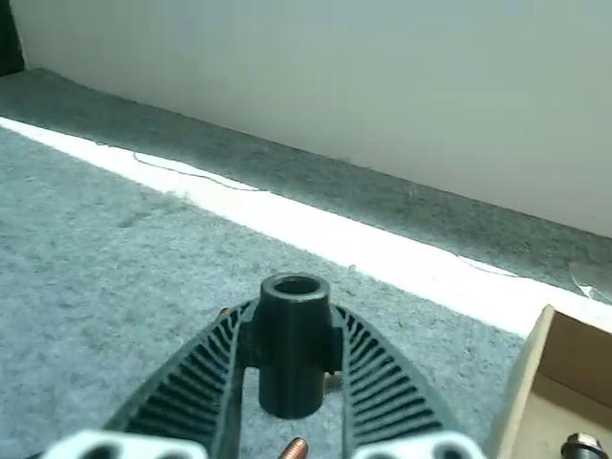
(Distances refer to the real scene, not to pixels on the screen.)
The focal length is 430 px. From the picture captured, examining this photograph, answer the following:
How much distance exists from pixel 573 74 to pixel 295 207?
0.267m

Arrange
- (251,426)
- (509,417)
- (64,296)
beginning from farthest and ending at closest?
(64,296) > (251,426) > (509,417)

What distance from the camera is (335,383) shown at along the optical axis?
248mm

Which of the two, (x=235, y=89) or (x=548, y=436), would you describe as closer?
(x=548, y=436)

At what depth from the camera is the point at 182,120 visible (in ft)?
1.828

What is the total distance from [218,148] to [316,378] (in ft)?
1.371

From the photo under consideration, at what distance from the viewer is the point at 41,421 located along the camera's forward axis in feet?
0.707

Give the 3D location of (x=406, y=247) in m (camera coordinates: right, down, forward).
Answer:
(0.078, 0.015, 0.371)

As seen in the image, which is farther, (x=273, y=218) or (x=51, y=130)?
(x=51, y=130)

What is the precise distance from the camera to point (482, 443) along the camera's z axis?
22.9cm

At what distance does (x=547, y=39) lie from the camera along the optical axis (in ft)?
1.195

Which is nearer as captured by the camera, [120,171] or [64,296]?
[64,296]

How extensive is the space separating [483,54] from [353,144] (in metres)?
0.159

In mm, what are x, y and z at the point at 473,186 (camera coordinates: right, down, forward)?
(164, -45, 451)

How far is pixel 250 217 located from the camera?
38.6cm

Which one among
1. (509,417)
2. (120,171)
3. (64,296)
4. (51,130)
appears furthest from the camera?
(51,130)

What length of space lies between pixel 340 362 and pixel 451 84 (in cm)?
36.6

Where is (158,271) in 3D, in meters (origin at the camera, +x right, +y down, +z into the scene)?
(-0.116, 0.030, 0.315)

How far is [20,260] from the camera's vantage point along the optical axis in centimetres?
31.1

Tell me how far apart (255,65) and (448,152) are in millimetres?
238

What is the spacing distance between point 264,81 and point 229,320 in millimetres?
433

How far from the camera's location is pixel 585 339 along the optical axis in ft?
0.796

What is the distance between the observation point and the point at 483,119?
0.416 m
